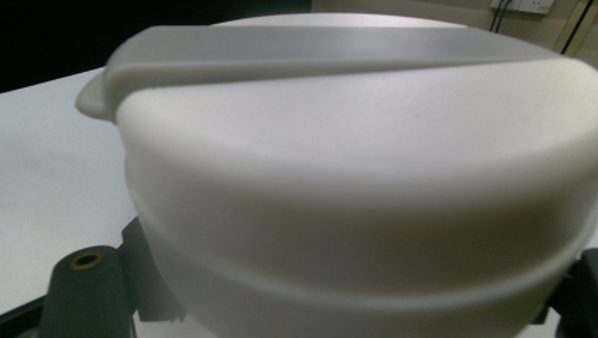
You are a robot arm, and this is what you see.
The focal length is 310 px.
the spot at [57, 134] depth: 26.4 centimetres
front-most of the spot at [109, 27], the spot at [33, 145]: the spot at [33, 145]
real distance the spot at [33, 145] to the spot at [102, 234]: 13.8 centimetres
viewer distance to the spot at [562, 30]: 100.6 centimetres
